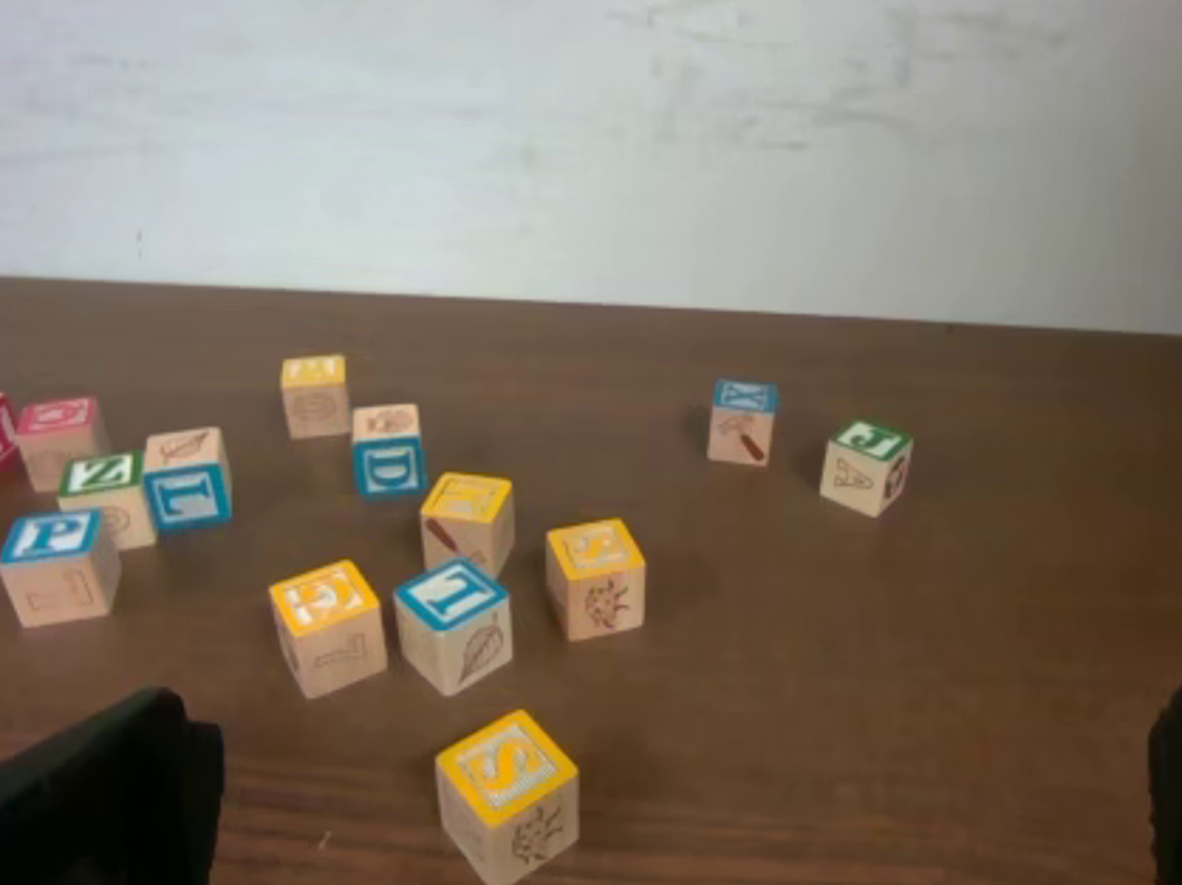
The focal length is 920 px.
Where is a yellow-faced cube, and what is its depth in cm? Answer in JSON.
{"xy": [507, 773], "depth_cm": 25.7}
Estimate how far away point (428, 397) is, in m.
0.515
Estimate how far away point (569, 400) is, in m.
0.518
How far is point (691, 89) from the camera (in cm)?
56.5
